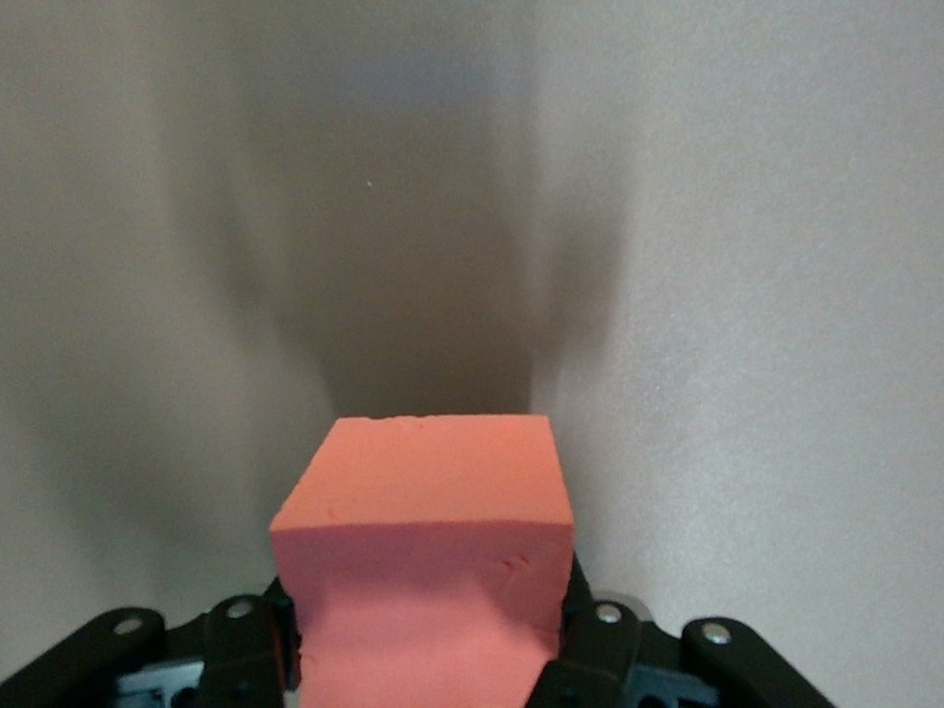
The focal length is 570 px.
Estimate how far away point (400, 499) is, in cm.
11.7
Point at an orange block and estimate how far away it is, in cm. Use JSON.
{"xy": [424, 530], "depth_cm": 10.9}
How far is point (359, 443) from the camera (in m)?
0.14
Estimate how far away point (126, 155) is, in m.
0.19
